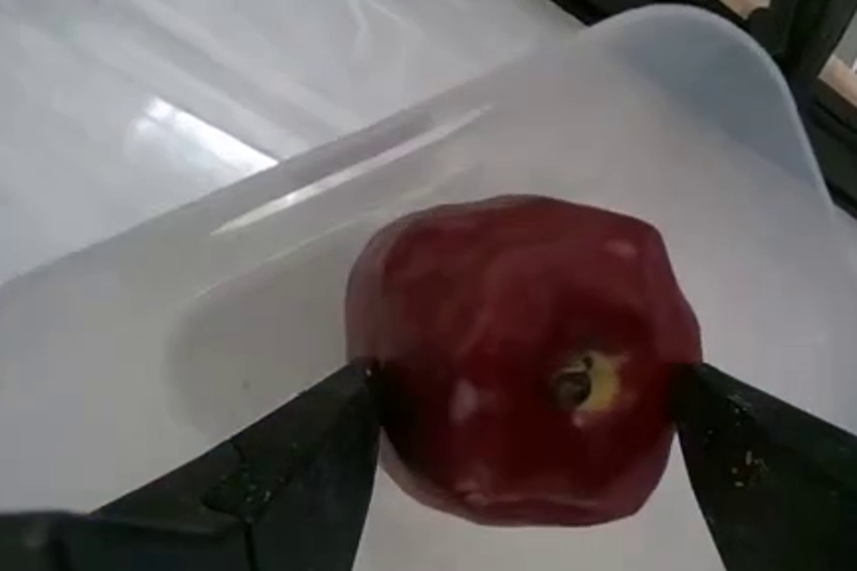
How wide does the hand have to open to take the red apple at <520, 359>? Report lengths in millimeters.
58
